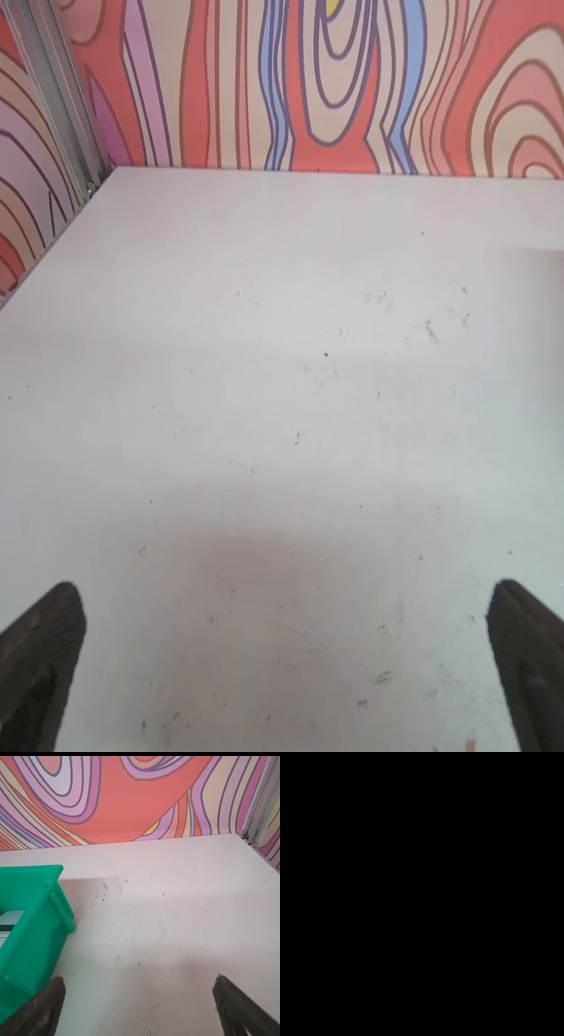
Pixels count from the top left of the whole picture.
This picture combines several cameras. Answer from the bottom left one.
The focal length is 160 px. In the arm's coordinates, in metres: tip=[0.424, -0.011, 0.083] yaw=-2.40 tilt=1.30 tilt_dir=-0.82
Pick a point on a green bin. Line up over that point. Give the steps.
Green bin: at (26, 911)
Where the gripper would land: (144, 1019)
Error right in the image ≈ -0.105 m
Error up in the image ≈ 0.058 m
Image right, in the arm's axes = (cos(yaw), sin(yaw)) = (cos(-2.40), sin(-2.40)) = (-0.737, -0.675)
Image up, in the arm's axes = (-sin(yaw), cos(yaw)) = (0.675, -0.737)
Move = error right × image right + error up × image up = -0.105 × (-0.737, -0.675) + 0.058 × (0.675, -0.737) = (0.117, 0.028) m
Goal = tip + move = (0.424, -0.011) + (0.117, 0.028) = (0.541, 0.017) m
Length of the move = √(0.117² + 0.028²) = 0.120 m
Lined up before the move (within 0.02 m)? 0.120 ≥ 0.02, so no
